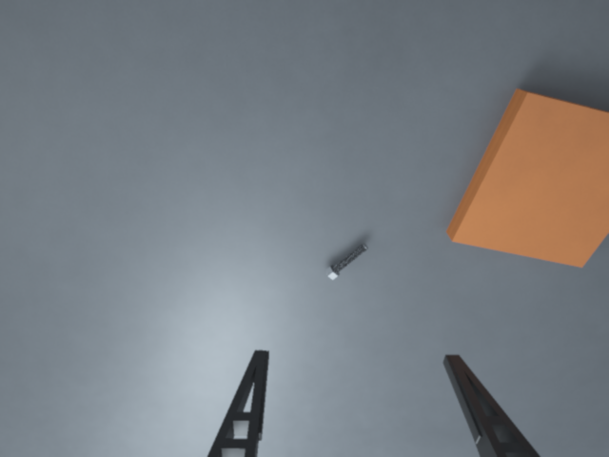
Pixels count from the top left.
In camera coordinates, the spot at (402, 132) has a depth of 16 cm.
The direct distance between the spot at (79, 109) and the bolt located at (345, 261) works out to 14 cm.
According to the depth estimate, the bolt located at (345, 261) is 19 cm from the camera.
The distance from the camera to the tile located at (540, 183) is 16 cm.
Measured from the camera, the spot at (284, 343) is 22 cm away.
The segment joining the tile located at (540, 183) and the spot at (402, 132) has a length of 6 cm.
